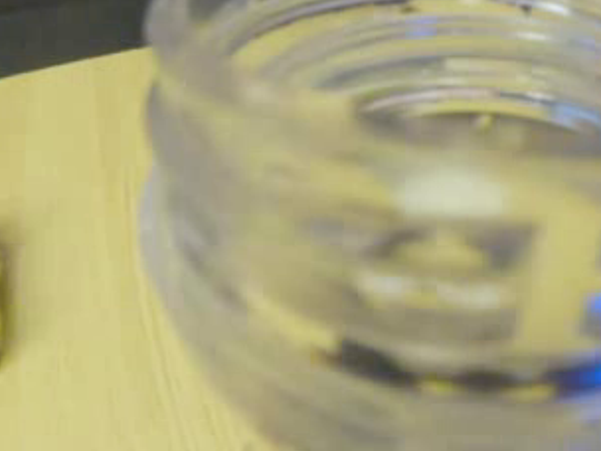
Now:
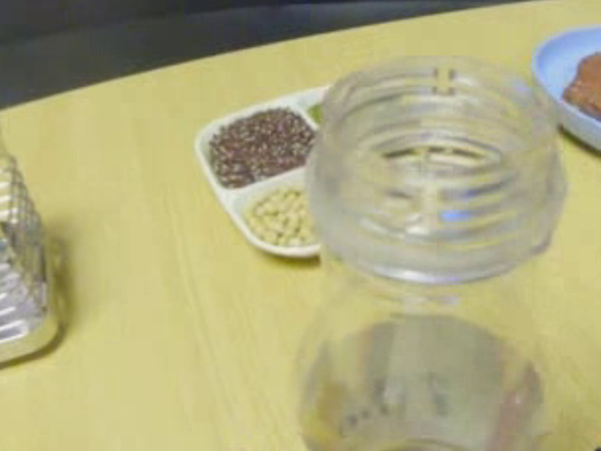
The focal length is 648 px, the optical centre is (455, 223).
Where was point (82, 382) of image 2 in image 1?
[16, 421]
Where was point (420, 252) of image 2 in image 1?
moved
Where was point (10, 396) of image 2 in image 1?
out of view
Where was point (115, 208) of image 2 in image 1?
[68, 209]
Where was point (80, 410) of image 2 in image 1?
out of view
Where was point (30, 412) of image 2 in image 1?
out of view
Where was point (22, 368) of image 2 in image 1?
out of view
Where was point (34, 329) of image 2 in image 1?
out of view
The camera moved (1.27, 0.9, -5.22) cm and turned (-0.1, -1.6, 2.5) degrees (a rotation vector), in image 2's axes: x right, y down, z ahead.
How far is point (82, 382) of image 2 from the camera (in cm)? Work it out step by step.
Same point in image 1: (16, 421)
Lens distortion: too large to triangulate
Depth by eye ~ 24.5 cm
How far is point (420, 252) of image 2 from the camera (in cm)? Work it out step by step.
Same point in image 1: it moved, so can't triangulate
Depth by eye ~ 9.6 cm
